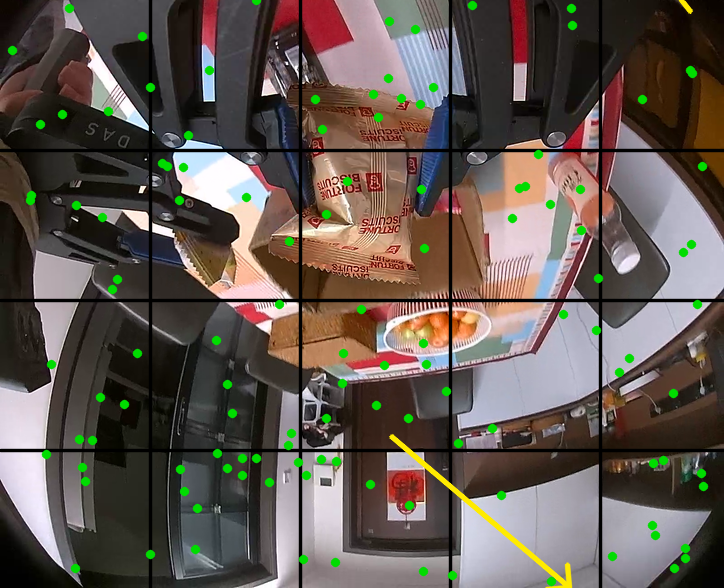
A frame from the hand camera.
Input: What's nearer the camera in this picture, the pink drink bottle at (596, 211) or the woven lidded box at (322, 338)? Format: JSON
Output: {"answer": "pink drink bottle"}
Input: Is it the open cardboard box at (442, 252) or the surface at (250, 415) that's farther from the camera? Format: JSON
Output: {"answer": "surface at (250, 415)"}
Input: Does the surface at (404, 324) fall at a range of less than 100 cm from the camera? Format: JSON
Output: {"answer": true}
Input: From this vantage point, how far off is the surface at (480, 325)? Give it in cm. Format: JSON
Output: {"answer_cm": 63.9}
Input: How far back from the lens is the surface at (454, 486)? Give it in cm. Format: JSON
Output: {"answer_cm": 170.5}
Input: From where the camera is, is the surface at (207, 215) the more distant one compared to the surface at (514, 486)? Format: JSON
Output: {"answer": false}
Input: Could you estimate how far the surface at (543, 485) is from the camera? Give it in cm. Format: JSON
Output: {"answer_cm": 114.4}
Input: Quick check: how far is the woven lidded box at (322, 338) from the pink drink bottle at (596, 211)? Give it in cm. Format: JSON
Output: {"answer_cm": 56.0}
